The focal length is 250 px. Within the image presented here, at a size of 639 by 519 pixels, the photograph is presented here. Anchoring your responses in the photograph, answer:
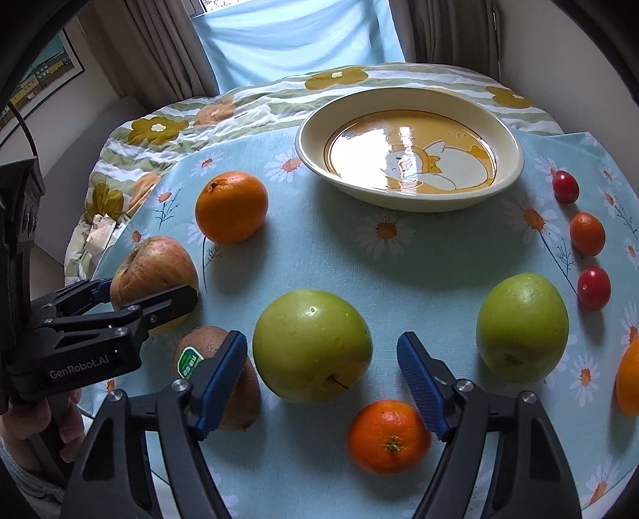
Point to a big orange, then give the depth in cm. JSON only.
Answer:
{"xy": [231, 207], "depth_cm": 15.7}

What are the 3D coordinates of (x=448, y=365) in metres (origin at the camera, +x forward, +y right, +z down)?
(0.113, 0.069, 0.050)

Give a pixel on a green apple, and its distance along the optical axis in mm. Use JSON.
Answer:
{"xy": [313, 345], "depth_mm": 90}

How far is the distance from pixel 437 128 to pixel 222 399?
0.920 ft

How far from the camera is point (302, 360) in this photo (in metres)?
0.090

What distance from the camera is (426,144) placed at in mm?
191

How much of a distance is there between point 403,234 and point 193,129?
1.128m

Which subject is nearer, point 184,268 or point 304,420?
point 304,420

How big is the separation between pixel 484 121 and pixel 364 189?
0.564ft

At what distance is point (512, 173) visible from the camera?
0.394ft

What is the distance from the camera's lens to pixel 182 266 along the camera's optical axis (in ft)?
0.476

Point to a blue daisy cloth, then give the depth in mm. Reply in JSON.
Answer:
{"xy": [419, 255], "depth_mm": 149}

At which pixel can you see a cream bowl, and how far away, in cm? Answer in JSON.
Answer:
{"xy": [411, 200], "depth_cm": 12.8}

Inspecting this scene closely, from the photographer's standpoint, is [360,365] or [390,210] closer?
[360,365]

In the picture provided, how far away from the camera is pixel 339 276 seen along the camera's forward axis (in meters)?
0.156

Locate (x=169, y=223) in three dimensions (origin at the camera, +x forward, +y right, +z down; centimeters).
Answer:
(24.1, -17.4, -5.7)

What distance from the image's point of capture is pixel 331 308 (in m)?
0.100

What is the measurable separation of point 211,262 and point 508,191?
0.259 m

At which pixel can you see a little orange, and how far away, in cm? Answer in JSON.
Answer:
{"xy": [387, 436], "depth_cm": 8.1}

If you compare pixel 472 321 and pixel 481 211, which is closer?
pixel 472 321

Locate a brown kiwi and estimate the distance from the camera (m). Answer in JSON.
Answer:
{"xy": [243, 395], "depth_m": 0.108}

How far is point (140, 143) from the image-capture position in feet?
2.501

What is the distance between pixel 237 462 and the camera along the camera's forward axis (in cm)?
10.9
